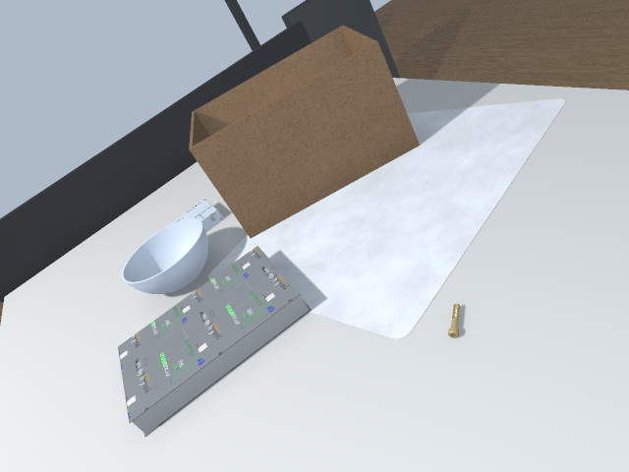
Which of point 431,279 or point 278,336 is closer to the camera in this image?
point 431,279

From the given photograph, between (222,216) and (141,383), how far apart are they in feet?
1.229

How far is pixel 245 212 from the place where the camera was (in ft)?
2.508

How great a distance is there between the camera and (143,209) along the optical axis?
1130mm

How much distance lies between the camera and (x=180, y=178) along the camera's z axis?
118.3 cm

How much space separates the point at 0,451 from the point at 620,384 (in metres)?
0.719

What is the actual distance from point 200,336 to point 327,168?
315mm

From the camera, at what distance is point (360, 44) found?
0.773 metres

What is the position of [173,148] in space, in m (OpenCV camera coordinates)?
(-0.335, -0.207, 1.187)

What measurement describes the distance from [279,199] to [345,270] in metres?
0.205

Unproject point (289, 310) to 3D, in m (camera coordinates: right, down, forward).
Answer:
(-0.029, 0.085, 0.571)

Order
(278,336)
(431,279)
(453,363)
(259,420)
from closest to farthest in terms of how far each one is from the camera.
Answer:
(453,363), (259,420), (431,279), (278,336)

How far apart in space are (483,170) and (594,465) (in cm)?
39.1

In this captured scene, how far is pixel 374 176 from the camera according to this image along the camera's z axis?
0.757 metres

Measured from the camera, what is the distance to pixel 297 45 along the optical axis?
1.253 meters

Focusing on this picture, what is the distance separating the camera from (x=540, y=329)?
0.423m

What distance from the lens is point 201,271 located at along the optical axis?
2.554 ft

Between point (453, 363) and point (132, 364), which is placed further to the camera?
point (132, 364)

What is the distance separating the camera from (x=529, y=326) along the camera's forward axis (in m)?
0.431

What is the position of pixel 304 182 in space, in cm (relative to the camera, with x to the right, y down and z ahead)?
(-1.6, -8.1, 75.9)

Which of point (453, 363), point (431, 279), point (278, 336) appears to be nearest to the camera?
point (453, 363)

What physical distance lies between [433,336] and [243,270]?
289 millimetres
